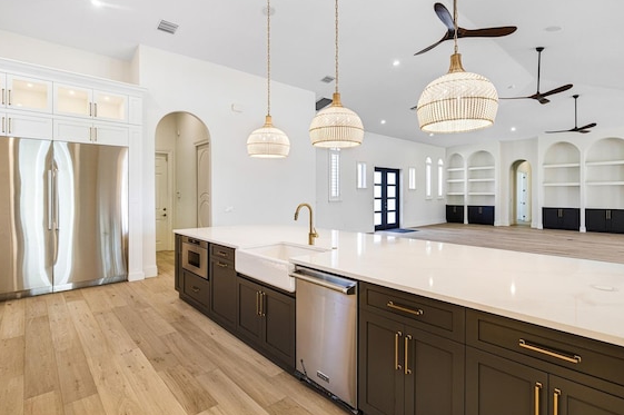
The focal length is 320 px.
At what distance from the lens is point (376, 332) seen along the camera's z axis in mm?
1708

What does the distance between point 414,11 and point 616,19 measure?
237cm

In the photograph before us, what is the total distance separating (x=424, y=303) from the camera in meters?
1.48

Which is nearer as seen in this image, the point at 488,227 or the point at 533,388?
the point at 533,388

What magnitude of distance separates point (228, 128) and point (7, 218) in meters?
3.19

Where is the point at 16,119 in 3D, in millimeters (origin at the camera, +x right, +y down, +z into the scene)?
(-3531, -1056, 3940)

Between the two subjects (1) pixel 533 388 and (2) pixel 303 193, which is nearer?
(1) pixel 533 388

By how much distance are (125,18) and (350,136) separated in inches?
146

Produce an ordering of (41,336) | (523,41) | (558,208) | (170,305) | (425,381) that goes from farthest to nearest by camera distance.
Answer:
(558,208) → (523,41) → (170,305) → (41,336) → (425,381)

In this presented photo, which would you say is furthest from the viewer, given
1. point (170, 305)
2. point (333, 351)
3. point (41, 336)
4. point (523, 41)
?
point (523, 41)

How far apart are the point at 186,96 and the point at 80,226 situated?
2478 millimetres

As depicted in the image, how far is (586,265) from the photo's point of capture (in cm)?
185

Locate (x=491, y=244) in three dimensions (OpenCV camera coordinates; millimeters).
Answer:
(4404, 895, 7621)

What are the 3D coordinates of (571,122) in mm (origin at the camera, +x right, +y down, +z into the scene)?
(7664, -2500, 9017)

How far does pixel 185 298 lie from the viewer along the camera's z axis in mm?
3831

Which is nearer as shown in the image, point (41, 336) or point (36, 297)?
point (41, 336)

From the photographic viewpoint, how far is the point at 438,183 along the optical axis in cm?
1291

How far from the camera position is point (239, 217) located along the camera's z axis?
5960 millimetres

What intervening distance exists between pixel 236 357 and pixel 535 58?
6.68 m

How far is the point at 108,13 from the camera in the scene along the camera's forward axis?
4.12m

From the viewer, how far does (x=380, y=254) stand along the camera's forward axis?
2.30 metres

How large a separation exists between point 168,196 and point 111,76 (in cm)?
284

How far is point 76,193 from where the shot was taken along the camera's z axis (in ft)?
14.2
